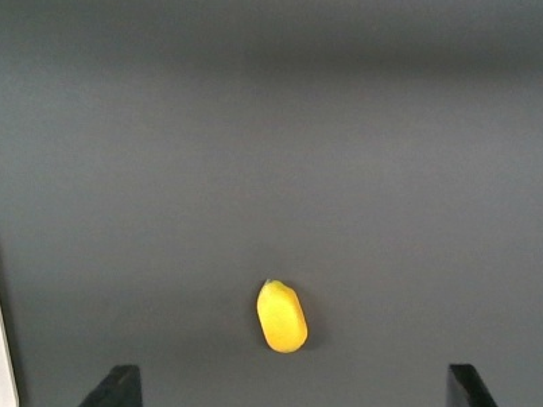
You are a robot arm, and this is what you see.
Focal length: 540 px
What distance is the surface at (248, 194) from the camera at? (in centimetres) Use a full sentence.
The surface at (248, 194) appears at a camera distance of 60.4 cm.
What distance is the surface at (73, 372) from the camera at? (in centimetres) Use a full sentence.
The surface at (73, 372) appears at a camera distance of 66.2 cm.
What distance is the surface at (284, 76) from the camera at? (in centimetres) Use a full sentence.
The surface at (284, 76) appears at a camera distance of 58.1 cm.
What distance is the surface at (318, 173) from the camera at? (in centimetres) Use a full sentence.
The surface at (318, 173) appears at a camera distance of 59.3 cm.
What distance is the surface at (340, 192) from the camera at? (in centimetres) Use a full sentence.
The surface at (340, 192) appears at a camera distance of 59.4 cm.
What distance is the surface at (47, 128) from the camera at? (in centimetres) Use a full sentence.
The surface at (47, 128) appears at a camera distance of 61.4 cm.
